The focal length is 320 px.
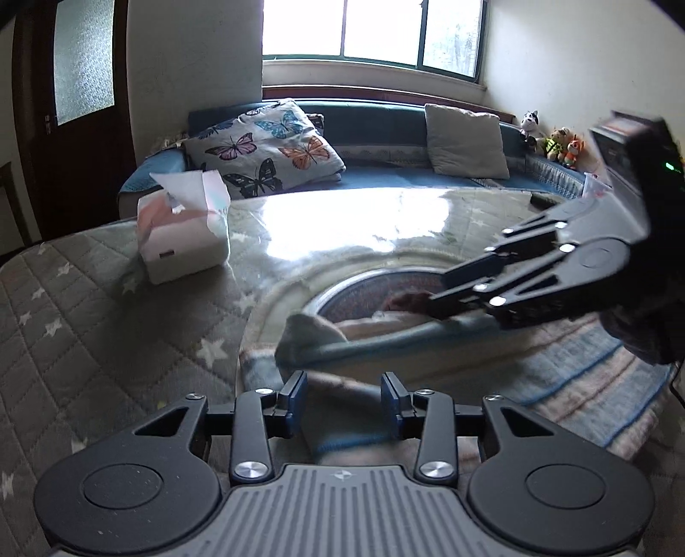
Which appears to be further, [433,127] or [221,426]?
[433,127]

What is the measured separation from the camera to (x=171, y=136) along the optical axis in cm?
133.6

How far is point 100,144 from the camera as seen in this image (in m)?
1.309

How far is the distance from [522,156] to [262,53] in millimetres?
1919

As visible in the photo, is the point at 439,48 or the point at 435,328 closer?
the point at 435,328

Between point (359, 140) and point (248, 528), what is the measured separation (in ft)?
6.131

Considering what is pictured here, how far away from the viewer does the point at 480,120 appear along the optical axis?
5.516 feet

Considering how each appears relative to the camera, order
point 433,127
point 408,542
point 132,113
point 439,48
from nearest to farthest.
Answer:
point 408,542 → point 132,113 → point 433,127 → point 439,48

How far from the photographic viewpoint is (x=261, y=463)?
6.3 cm

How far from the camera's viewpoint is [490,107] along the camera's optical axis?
2342 millimetres

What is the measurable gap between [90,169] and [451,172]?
2242mm

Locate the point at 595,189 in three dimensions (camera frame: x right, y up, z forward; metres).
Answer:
(1.527, 0.683, 1.402)

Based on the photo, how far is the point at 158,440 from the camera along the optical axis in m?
0.064

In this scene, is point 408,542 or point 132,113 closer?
point 408,542

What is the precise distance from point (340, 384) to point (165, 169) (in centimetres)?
120.6

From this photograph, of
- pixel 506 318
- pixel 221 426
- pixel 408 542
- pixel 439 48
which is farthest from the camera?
pixel 439 48

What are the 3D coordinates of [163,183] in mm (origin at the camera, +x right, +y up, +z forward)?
(-191, 125, 280)

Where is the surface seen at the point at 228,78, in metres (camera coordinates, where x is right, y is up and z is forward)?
(-0.633, 1.220, 1.340)

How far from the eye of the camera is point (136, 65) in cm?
107.3

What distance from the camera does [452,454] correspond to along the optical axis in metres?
0.067

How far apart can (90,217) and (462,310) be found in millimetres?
2224

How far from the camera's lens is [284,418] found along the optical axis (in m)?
0.099

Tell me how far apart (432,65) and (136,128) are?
2.425 m
